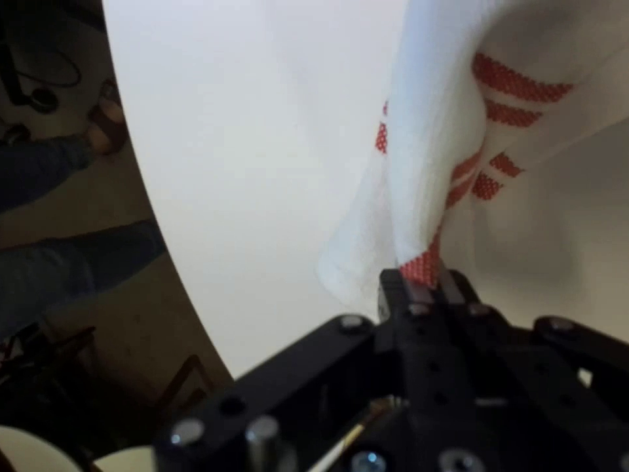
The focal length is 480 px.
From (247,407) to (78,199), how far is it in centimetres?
159.6

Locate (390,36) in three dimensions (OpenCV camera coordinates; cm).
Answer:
(3.2, -8.4, 20.1)

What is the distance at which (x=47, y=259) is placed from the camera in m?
1.091

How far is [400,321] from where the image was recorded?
125 mm

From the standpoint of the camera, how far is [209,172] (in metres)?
0.278

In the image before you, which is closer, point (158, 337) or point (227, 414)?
point (227, 414)

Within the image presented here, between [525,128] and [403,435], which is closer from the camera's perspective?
[403,435]

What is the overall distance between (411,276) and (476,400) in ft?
0.219

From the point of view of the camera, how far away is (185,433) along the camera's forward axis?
0.086m

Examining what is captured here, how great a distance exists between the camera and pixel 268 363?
107 millimetres

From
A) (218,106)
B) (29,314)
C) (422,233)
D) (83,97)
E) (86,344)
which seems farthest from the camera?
(86,344)

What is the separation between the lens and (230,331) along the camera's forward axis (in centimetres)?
33.4

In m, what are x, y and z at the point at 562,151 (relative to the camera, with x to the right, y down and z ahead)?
(0.097, -0.033, 0.185)

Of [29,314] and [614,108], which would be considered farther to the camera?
[29,314]

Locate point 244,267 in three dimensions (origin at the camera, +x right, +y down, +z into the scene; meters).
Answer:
(-0.043, 0.020, 0.300)

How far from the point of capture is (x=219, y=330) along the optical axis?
339mm

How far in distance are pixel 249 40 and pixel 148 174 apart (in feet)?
0.373

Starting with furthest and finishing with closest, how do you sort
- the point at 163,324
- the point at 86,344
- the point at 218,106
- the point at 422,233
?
the point at 86,344, the point at 163,324, the point at 218,106, the point at 422,233

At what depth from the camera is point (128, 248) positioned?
126.2cm

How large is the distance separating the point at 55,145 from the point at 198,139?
123.8 cm

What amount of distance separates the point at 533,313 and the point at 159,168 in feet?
0.731

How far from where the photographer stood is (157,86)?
26.7 cm

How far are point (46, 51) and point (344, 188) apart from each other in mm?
1410
